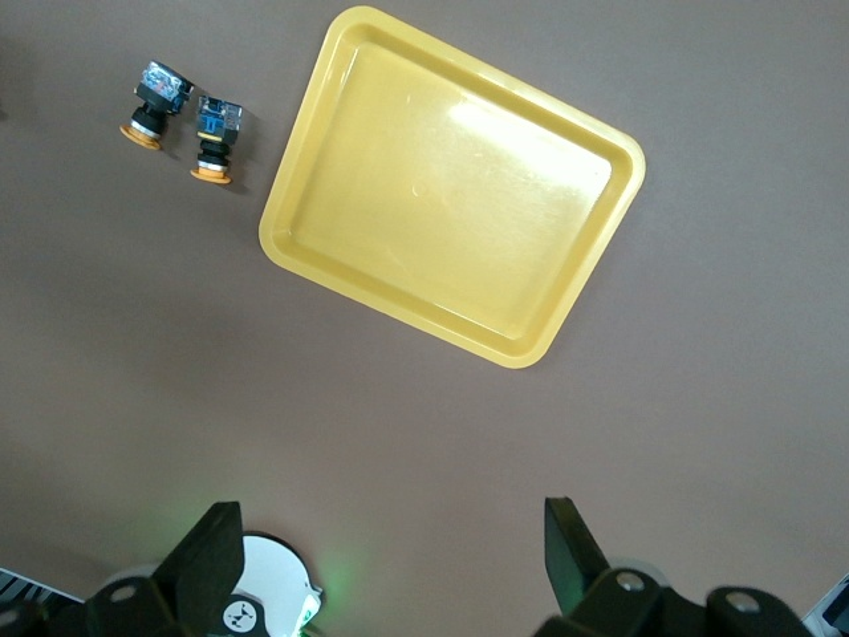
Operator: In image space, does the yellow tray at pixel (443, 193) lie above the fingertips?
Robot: Yes.
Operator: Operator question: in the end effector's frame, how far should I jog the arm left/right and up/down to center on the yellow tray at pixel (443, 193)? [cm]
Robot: Right 3.1 centimeters, up 14.9 centimeters.
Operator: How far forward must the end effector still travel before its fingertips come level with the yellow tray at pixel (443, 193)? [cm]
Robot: About 39.3 centimeters.
